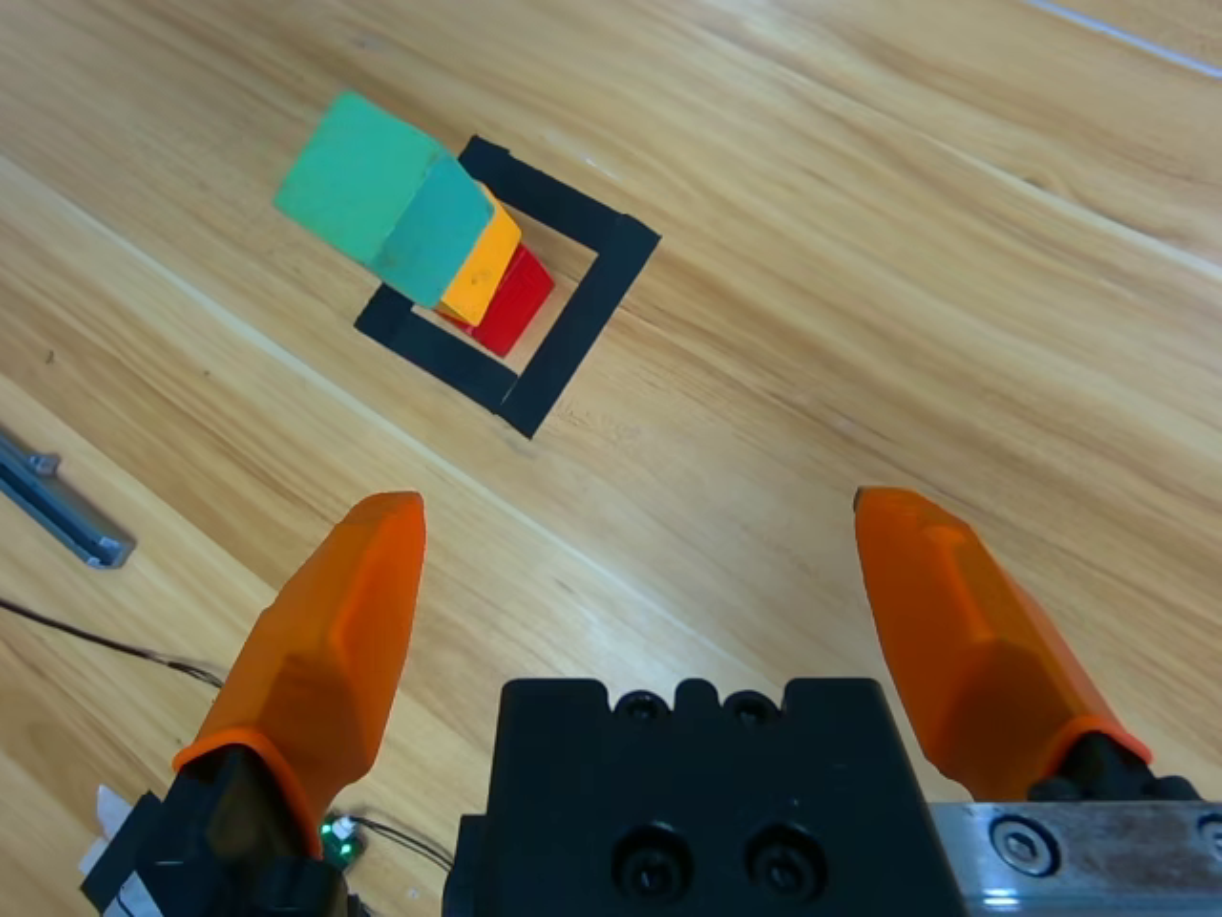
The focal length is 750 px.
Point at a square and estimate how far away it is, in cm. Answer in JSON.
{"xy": [621, 239], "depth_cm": 32.0}
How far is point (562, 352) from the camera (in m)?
0.32
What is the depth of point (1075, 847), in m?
0.07
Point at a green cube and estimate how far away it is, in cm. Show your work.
Pixel: (375, 186)
Endpoints: (349, 256), (429, 137)
Size in the image = sqrt((429 - 349)**2 + (256 - 137)**2) = 143 px
Actual size ~ 4.0 cm
Depth = focal length * actual size / size in the image = 750 * 4.0 / 143 = 21.0 cm
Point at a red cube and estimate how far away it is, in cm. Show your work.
Pixel: (524, 287)
Endpoints: (473, 338), (544, 268)
Size in the image = sqrt((544 - 473)**2 + (338 - 268)**2) = 100 px
Actual size ~ 4.2 cm
Depth = focal length * actual size / size in the image = 750 * 4.2 / 100 = 31.5 cm
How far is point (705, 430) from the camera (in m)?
0.30
